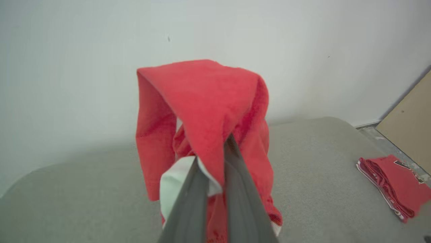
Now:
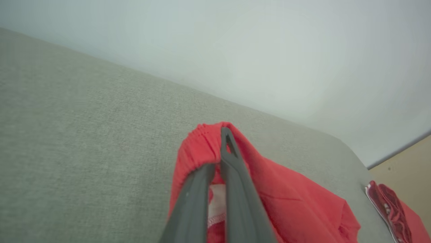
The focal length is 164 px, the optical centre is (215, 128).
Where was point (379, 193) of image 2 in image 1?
[367, 166]
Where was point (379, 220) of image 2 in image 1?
[371, 187]
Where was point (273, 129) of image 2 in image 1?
[271, 149]
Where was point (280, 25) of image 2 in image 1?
[248, 67]
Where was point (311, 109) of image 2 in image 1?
[303, 102]
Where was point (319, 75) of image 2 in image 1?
[296, 79]
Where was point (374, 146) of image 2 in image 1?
[380, 98]
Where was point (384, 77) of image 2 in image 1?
[355, 51]
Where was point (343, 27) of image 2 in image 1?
[298, 42]
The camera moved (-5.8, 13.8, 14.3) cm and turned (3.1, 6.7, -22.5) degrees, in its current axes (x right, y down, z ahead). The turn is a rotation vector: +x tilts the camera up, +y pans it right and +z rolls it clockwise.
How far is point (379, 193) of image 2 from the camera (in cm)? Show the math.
Same point in image 1: (367, 166)
Lens distortion: too large to triangulate
Estimated depth ≈ 33.6 cm
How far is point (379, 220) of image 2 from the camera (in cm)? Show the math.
Same point in image 1: (371, 187)
Lens distortion: too large to triangulate
Estimated depth ≈ 31.3 cm
